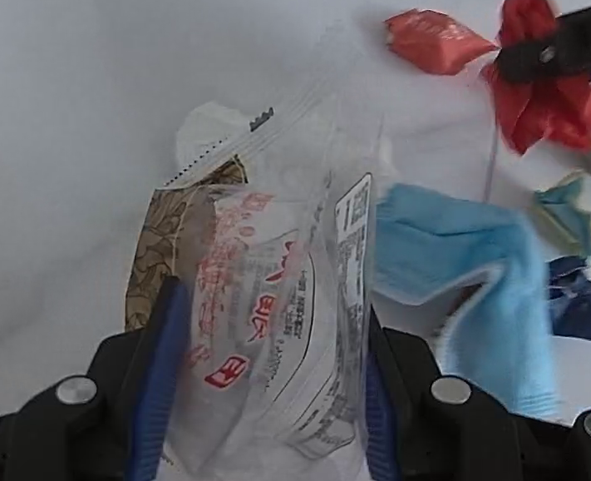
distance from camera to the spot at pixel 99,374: 3.3 inches.
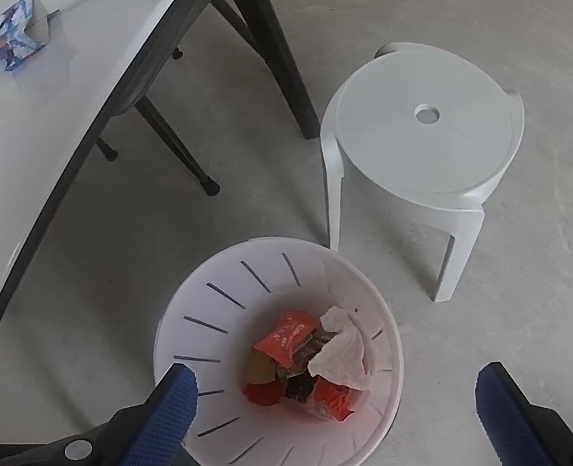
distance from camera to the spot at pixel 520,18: 41.8 inches.
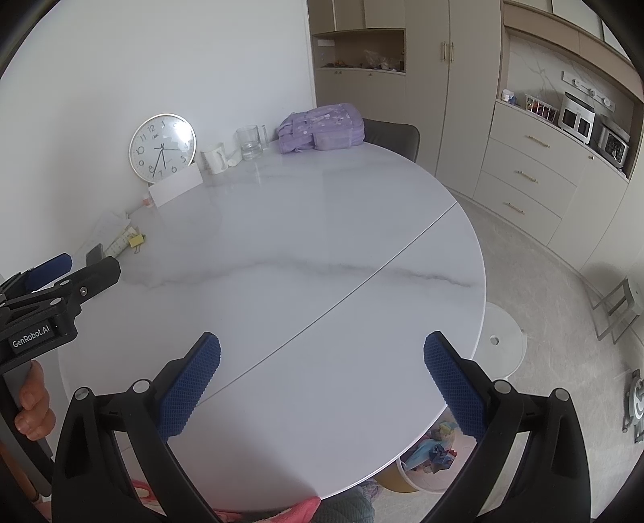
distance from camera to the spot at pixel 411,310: 15.4 inches.
